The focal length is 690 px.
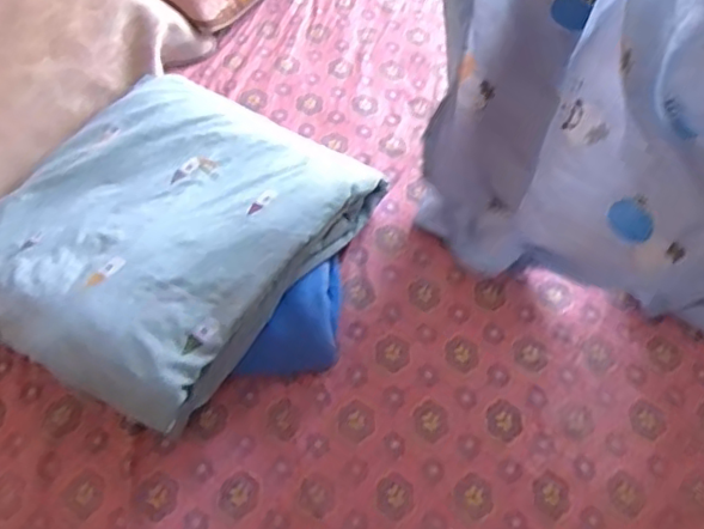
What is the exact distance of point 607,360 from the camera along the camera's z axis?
39.46 inches

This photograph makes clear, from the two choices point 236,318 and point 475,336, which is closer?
point 236,318

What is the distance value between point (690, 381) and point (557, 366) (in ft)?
0.620

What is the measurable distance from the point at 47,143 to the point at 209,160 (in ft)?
0.946

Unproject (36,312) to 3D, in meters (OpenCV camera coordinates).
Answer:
(-0.380, 0.048, 0.912)

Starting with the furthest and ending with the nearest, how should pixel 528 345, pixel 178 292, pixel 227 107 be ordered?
1. pixel 227 107
2. pixel 528 345
3. pixel 178 292

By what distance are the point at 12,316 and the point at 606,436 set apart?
78.0 centimetres

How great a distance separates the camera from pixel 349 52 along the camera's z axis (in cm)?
128.3

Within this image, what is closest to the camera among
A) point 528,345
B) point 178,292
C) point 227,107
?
point 178,292

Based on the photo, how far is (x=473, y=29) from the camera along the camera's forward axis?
0.992 metres

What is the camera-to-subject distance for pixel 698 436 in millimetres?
951

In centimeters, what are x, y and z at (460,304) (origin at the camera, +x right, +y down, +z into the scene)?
(16.7, 5.3, 104.2)

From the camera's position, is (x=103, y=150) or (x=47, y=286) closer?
(x=47, y=286)

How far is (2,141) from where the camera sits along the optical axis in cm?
110.7

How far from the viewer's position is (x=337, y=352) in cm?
101.5

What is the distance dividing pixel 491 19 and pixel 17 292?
2.431 feet

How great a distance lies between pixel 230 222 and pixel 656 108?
23.81 inches

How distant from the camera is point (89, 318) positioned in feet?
2.906

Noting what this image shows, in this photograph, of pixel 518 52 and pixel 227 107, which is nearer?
pixel 518 52

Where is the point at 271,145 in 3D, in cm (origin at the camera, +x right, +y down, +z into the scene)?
(-12.2, -19.3, 108.5)

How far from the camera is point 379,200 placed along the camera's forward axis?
1096mm

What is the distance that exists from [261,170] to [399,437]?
1.413 feet

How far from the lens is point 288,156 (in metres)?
1.069
